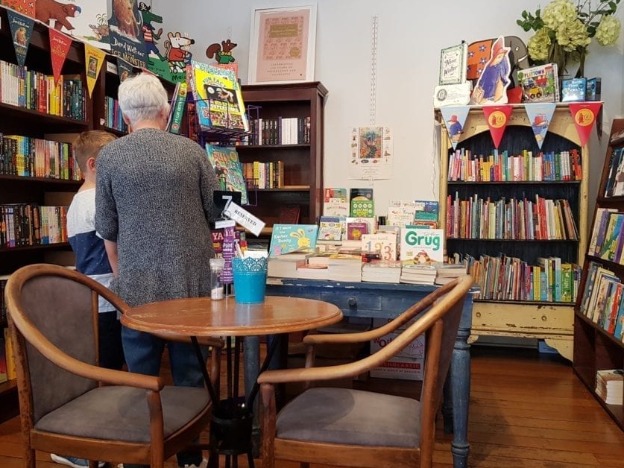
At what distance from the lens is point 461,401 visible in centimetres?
224

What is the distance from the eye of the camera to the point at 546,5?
4290 mm

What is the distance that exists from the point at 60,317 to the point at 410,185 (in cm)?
340

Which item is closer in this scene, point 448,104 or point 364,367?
point 364,367

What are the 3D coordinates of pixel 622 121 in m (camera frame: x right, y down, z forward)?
(1.94, -0.70, 3.62)

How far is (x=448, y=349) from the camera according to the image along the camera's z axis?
1.47 meters

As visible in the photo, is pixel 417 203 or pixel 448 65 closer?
pixel 417 203

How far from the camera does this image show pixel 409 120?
4.58 metres

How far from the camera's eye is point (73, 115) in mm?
3331

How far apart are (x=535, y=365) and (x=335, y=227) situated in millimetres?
1991

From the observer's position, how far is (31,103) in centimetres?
301

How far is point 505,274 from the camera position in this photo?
4118mm

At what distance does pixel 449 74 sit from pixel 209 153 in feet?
7.13

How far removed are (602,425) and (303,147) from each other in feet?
9.53

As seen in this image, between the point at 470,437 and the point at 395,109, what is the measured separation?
2.75 m

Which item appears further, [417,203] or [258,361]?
[417,203]

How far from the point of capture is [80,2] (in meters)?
3.39

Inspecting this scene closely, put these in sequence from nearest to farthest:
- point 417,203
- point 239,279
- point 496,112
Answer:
1. point 239,279
2. point 417,203
3. point 496,112

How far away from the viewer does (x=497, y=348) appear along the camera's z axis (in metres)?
4.43

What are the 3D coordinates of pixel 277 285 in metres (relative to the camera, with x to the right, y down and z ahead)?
(-0.15, 0.22, 2.43)

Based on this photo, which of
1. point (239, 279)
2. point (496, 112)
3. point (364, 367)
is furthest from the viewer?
point (496, 112)

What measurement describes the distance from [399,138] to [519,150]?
91 centimetres

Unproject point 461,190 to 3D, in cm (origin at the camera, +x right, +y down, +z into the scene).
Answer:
(117, -34, 446)
